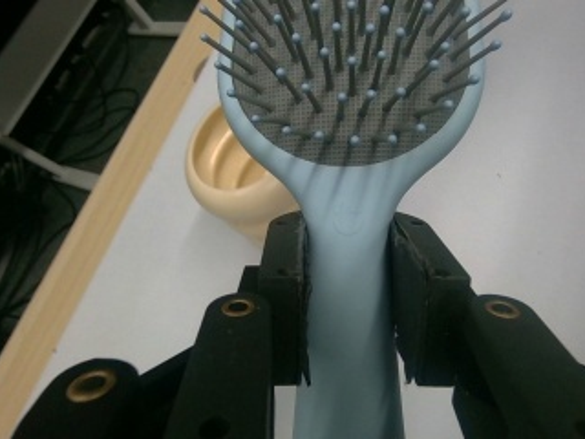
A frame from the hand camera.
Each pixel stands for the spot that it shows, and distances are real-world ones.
Input: Find the distance between pixel (33, 165) and pixel (461, 310). Answer in a sentence.
Output: It's about 1775 millimeters.
Input: Estimate the real-world distance between pixel (578, 238) and pixel (558, 419). Answer in a sentence.
Output: I get 259 millimeters.
Input: Range to pixel (33, 165)? Answer in a sentence.
Output: The camera is 1523 millimeters from pixel (33, 165).
Input: what is distance of pixel (116, 295) to the camera
Tell me briefly.
Output: Close to 385 millimeters.
Input: what depth is pixel (476, 242) at
Answer in a sentence.
Output: The depth is 275 millimeters.
Input: which of pixel (578, 238) and pixel (461, 310) does the camera see from farther away
Tell me briefly.
Output: Pixel (578, 238), by depth.
Input: Give me the depth of pixel (558, 419). Tell me briefly.
Output: 45 millimeters.
Input: How far off is pixel (476, 242) from pixel (116, 295)? Tell me briefly.
Output: Close to 322 millimeters.
